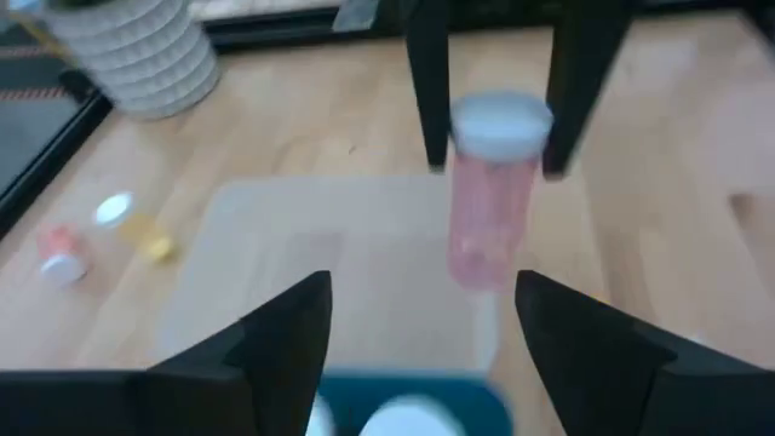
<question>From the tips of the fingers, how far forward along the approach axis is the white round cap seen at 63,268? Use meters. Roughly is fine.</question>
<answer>about 0.19 metres</answer>
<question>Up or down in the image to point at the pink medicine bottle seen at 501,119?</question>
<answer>up</answer>
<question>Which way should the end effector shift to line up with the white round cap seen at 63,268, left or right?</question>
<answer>left</answer>
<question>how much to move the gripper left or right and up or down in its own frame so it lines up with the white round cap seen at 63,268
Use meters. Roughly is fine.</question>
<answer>0.28 metres left; 0.09 metres down</answer>
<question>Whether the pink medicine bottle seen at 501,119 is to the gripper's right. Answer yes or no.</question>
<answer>yes</answer>
